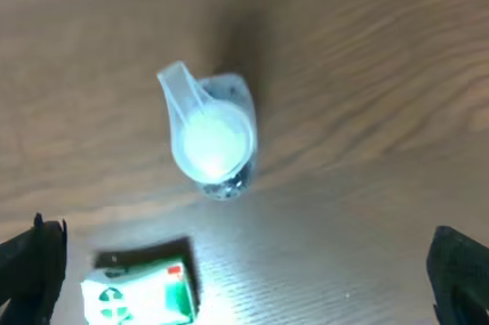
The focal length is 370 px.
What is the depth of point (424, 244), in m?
0.330
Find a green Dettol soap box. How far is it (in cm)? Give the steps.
Pixel: (141, 294)
Edge pixels: (84, 304), (191, 290)
Apparent size = √((191 − 84)² + (304 − 290)²) = 108 px
Real size ≈ 8.8 cm
Depth = focal length × real size / apparent size = 370 × 8.8 / 108 = 30.1 cm
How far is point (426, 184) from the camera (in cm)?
32.9
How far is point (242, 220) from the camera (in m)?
0.330
